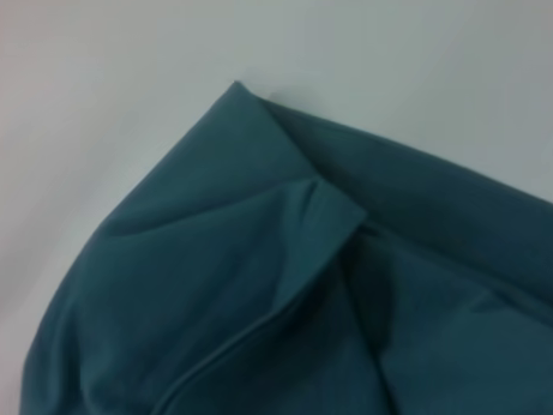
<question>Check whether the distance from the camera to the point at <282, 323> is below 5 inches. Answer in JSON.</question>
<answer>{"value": false}</answer>
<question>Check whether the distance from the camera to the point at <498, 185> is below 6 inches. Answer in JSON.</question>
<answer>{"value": false}</answer>
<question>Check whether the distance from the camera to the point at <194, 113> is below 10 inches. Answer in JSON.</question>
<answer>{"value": false}</answer>
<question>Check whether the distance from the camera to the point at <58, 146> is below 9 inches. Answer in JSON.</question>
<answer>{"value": false}</answer>
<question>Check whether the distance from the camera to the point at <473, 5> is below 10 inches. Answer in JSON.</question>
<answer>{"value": false}</answer>
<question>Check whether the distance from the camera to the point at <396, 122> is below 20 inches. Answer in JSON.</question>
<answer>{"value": true}</answer>
